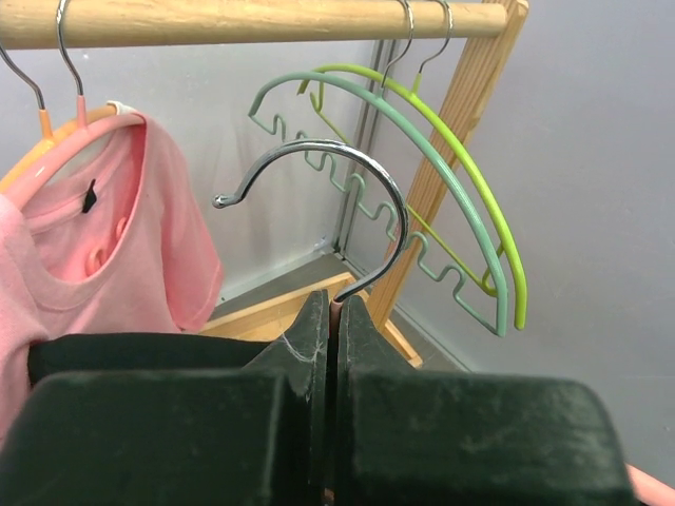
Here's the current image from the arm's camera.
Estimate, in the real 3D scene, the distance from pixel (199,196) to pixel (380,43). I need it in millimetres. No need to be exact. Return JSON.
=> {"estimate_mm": 389}
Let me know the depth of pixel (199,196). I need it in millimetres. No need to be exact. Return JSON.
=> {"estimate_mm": 639}
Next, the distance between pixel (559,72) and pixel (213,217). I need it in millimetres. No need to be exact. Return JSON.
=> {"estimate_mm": 546}
